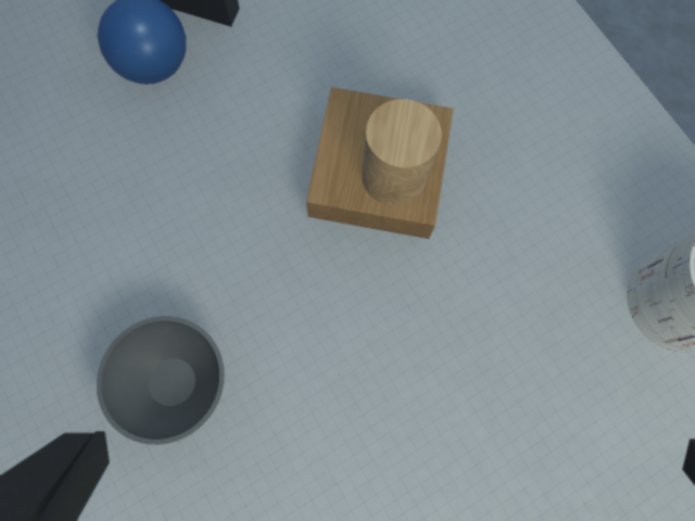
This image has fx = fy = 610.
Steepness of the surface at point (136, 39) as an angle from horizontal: 36°
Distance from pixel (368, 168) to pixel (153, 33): 195 mm
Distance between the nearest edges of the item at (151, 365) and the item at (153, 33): 190 mm
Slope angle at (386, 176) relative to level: 90°
